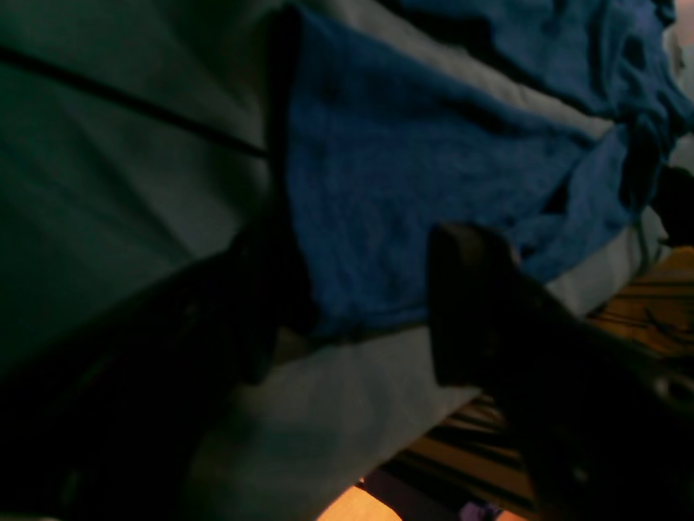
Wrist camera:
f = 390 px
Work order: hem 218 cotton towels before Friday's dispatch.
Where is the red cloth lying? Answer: The cloth is blue, not red, and it lies on the pale surface between the gripper's fingers.
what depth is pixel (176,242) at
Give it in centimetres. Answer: 10.4
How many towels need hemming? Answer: The work order calls for 218 cotton towels to be hemmed.
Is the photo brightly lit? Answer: No, it is quite dark, with much of the scene in shadow.
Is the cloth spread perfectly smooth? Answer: No, part of it is bunched up and creased.
